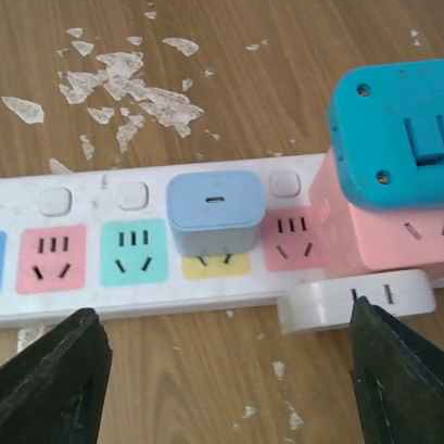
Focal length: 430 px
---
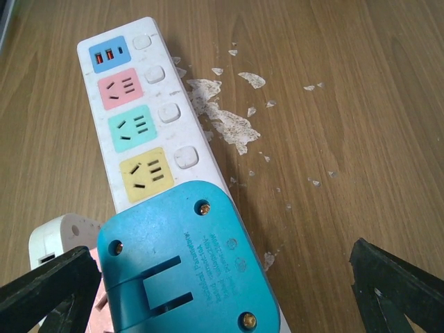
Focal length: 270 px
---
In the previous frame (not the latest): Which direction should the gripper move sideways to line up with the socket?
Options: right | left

left

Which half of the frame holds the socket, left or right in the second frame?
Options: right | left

left

